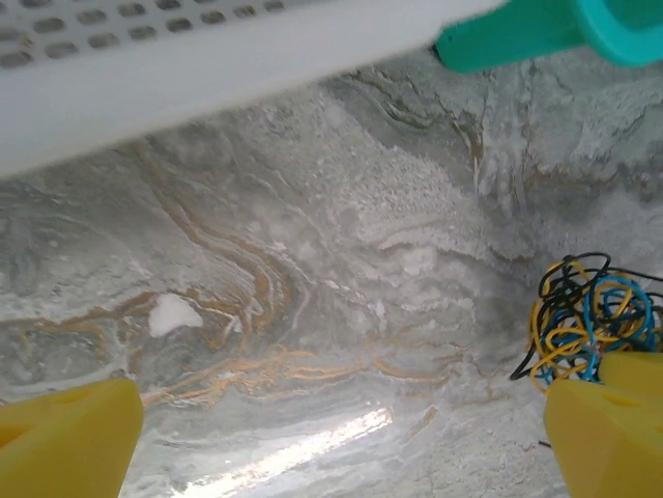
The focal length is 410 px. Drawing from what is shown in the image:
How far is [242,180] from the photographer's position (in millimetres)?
192

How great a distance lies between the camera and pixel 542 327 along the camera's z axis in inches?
9.16

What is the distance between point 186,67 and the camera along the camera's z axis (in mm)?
83

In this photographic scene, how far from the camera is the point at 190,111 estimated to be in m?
0.08

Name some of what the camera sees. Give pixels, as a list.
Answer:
- cables [584, 322]

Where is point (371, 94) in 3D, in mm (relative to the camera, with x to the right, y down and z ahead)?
(19, -85, 223)

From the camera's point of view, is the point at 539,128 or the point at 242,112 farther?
the point at 539,128

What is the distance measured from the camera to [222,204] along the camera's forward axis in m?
0.19

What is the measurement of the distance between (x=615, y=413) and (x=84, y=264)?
180 mm

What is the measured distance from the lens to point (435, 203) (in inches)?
9.41

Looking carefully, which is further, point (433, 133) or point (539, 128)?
point (539, 128)

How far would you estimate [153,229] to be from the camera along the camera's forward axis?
175 mm

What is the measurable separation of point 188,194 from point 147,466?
0.12 meters

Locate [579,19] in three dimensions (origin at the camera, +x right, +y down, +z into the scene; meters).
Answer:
(0.085, -0.080, 0.140)

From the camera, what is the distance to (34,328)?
0.16 meters

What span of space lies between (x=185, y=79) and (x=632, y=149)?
1.192 ft

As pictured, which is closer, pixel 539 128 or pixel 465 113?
pixel 465 113

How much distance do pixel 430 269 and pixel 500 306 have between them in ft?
0.20
